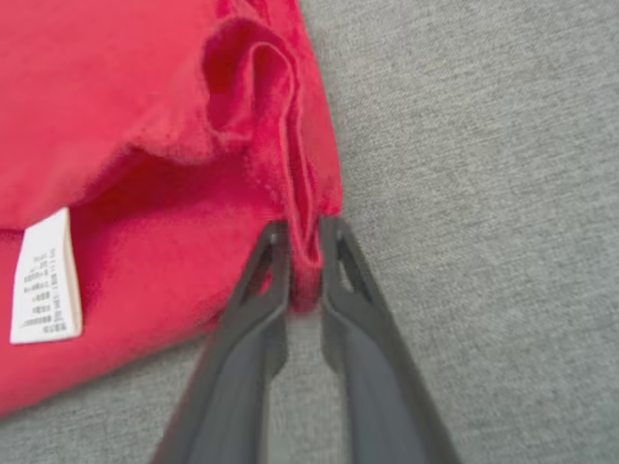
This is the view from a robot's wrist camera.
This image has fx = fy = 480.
Query: Guess the length of the white care label.
Result: 3.5 centimetres.
Query: Tell me the distance between the camera and the white care label.
Result: 13.3 centimetres.
Query: Estimate, in the real 3D scene, the distance from the white care label at (48, 291) to the garment at (78, 70).
Result: 8.5 centimetres.
